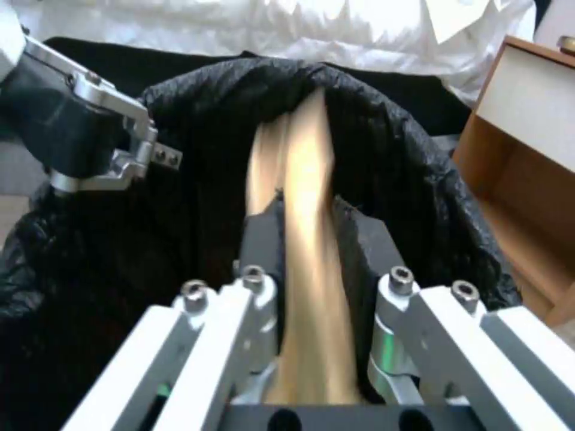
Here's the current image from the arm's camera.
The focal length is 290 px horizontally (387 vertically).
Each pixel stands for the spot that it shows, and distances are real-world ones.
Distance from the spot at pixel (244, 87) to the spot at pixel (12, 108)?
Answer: About 0.119 meters.
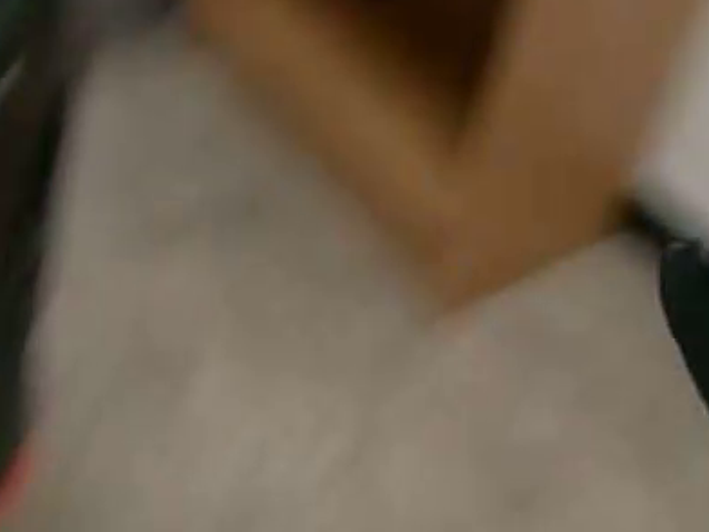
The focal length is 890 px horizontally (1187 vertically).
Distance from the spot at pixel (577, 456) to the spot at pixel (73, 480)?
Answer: About 0.398 meters.
